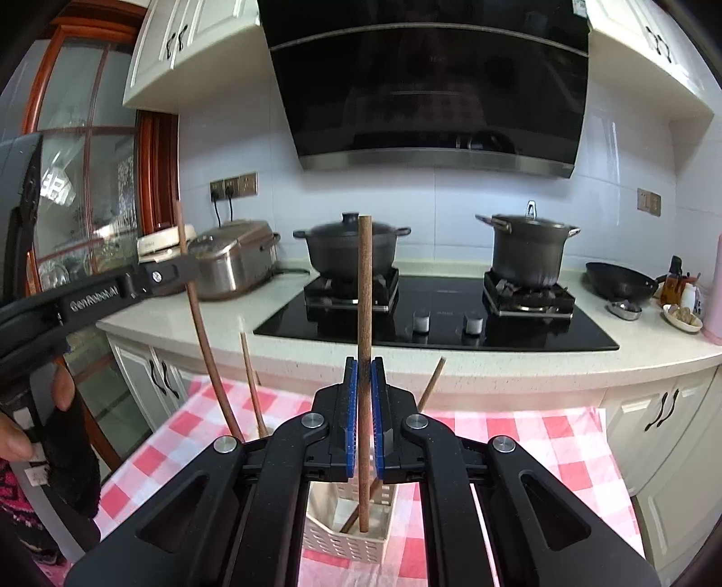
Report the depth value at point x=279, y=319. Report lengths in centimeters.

62.0

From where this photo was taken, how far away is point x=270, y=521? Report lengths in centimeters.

3.9

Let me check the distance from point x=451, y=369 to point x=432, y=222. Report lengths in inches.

24.6

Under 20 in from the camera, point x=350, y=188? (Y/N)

N

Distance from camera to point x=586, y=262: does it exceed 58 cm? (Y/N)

Y

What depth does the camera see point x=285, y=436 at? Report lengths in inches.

2.7

